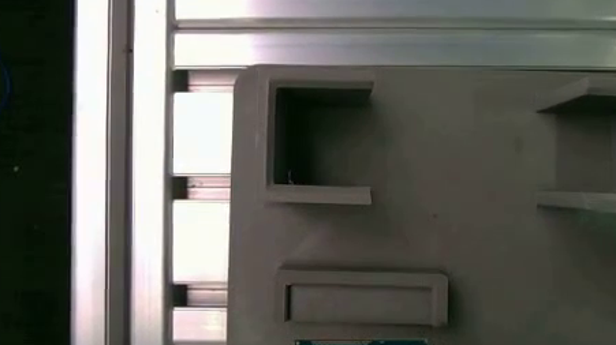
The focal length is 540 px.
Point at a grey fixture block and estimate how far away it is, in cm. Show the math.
Pixel: (309, 295)
Opposite edges: (276, 294), (446, 299)
Size in the image = √((446 - 276)² + (299 - 294)²) = 170 px
Actual size ≈ 5.7 cm
Distance = focal length · actual size / size in the image = 540 · 5.7 / 170 = 18.1 cm
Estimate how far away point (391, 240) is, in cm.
19.1
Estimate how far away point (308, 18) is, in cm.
20.1
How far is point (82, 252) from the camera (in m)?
0.198
